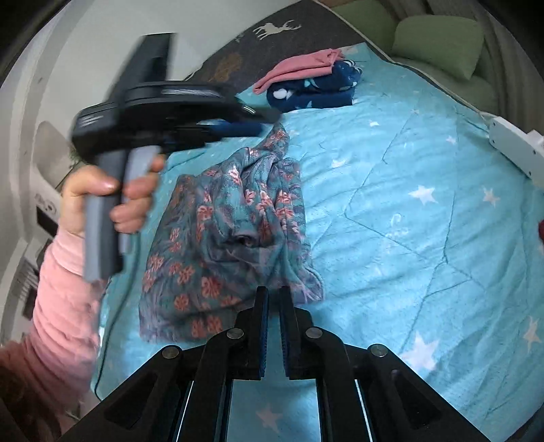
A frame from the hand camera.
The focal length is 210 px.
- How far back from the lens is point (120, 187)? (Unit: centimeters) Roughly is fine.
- Roughly 13 cm
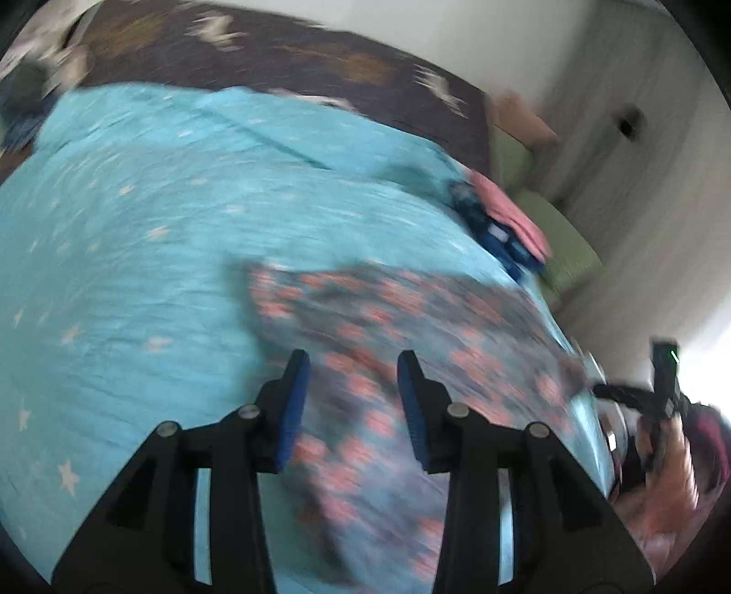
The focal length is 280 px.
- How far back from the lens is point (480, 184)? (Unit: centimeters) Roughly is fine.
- Roughly 60 cm
